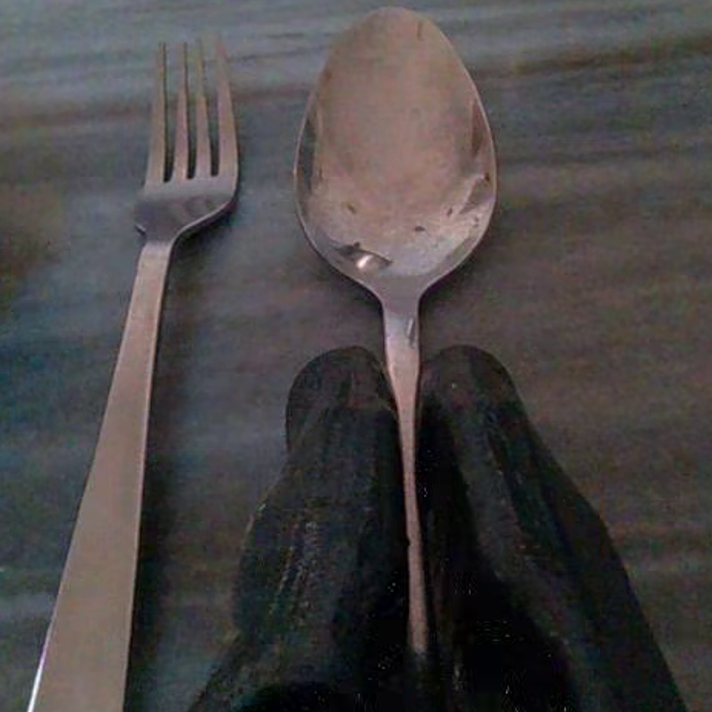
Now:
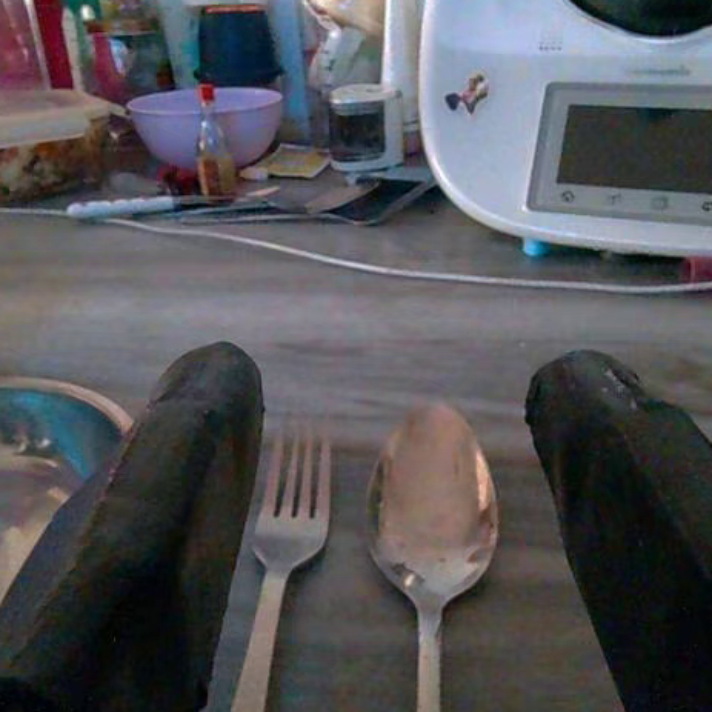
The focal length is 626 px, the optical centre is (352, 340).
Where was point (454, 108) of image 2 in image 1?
out of view
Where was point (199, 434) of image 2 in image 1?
on the gripper
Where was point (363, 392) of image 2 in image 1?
[279, 25]
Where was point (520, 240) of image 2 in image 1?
out of view
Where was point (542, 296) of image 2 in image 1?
out of view
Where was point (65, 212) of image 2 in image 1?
out of view
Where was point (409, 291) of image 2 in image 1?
out of view
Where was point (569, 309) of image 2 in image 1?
out of view
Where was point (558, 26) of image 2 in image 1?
out of view
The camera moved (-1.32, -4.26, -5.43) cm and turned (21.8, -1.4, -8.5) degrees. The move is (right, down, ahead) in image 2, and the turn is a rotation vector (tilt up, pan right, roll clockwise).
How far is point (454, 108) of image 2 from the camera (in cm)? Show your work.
Match in image 1: out of view, so can't triangulate
Depth by eye ≈ 39.2 cm
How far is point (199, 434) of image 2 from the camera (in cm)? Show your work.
Match in image 1: it moves with the camera, so can't triangulate
Depth by eye ≈ 7.0 cm
